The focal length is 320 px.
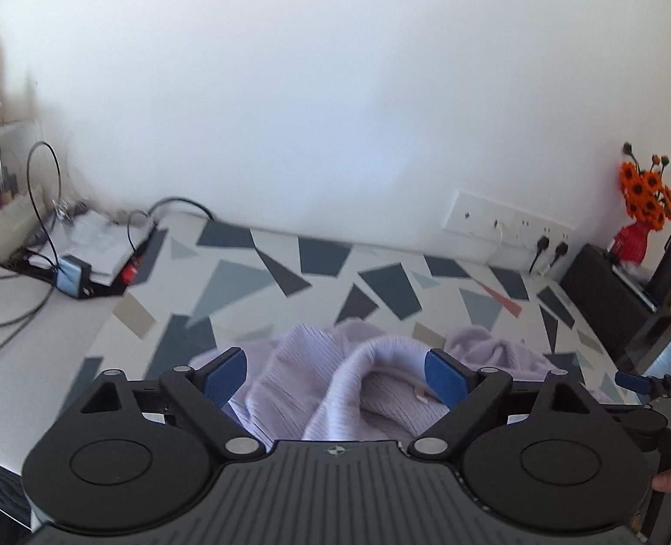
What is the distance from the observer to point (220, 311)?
435 millimetres

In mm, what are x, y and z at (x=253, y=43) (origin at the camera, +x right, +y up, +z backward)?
(-130, 362, -403)

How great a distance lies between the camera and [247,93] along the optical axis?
455 mm

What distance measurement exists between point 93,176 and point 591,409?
70.5cm

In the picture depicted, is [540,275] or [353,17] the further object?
[540,275]

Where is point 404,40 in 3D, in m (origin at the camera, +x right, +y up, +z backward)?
(0.115, 0.389, -0.428)

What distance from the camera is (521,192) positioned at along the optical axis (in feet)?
2.071

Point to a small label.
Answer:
(420, 395)

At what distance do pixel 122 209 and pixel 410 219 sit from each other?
1.909 feet

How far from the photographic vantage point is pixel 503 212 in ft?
2.165

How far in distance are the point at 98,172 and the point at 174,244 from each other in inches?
8.73

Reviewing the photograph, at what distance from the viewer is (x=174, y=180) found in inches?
20.52

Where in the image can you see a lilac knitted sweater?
(290,371)

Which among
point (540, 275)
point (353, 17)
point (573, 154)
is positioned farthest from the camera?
point (540, 275)

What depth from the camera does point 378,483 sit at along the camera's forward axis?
0.050 metres

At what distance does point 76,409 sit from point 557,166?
848 millimetres

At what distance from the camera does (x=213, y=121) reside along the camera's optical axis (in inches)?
18.67

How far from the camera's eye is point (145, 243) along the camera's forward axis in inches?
20.23

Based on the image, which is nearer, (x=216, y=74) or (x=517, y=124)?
(x=216, y=74)
